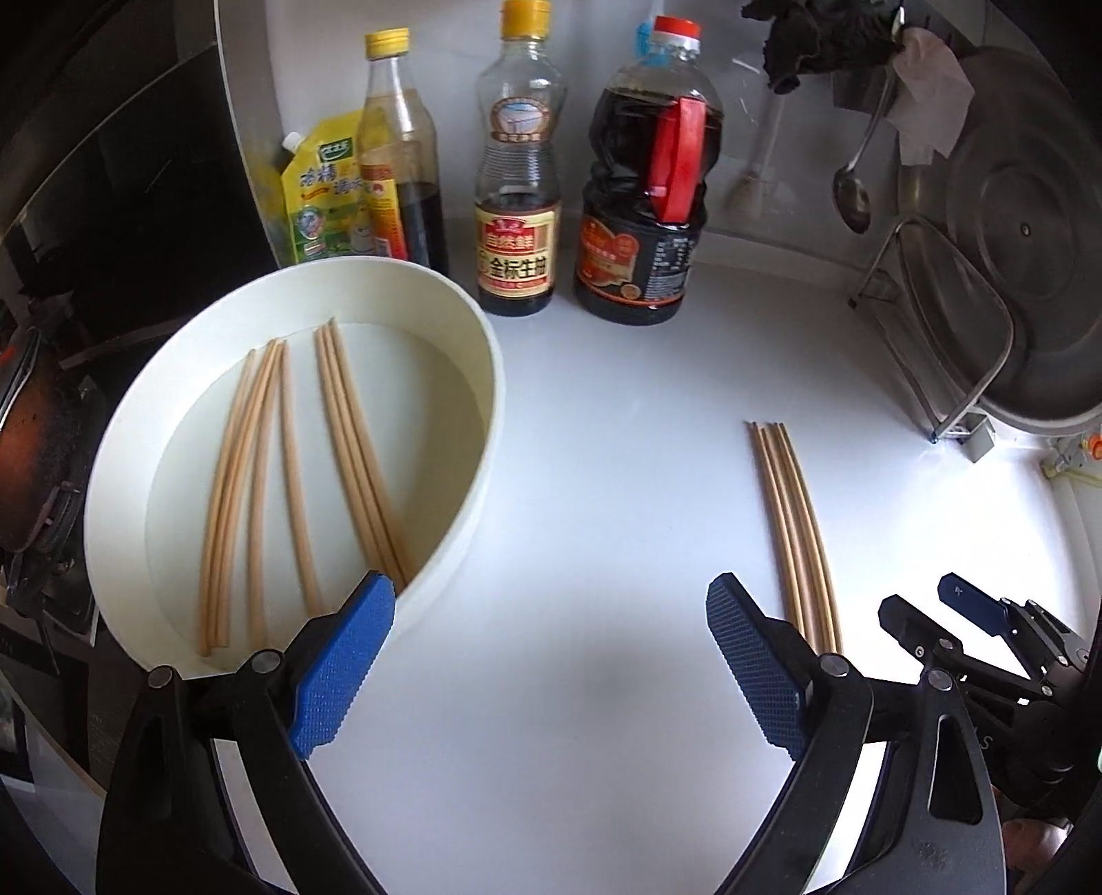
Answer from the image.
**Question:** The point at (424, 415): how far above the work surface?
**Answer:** Its height is 25 millimetres.

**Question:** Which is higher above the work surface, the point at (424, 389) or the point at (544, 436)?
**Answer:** It's the point at (424, 389).

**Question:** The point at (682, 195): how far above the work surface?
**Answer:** It's 127 millimetres up.

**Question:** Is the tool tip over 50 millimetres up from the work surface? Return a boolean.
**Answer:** True

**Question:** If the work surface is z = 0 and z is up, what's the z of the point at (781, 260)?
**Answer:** Its height is 24 millimetres.

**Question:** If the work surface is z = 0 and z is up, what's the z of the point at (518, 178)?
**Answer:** It's 123 millimetres up.

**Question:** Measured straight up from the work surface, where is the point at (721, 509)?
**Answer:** It's 0 millimetres up.

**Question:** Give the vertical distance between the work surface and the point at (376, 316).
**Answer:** It's 34 millimetres up.

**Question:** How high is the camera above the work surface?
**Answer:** The camera is at 229 millimetres.

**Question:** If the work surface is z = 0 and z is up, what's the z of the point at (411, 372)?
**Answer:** It's 25 millimetres up.

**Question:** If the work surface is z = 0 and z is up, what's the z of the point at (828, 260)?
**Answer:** It's 41 millimetres up.

